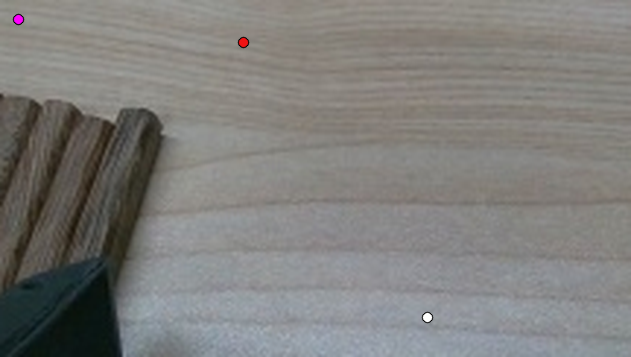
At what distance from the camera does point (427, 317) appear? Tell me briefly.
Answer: Along the camera's viewing axis, point (427, 317) is 0.100m out.
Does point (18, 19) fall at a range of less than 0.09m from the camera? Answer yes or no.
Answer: No
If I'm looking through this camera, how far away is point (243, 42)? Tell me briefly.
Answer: The camera's distance to point (243, 42) comes out to 0.133m.
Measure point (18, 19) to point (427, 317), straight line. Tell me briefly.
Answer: Measured in 3D, the distance from point (18, 19) to point (427, 317) is 0.106m.
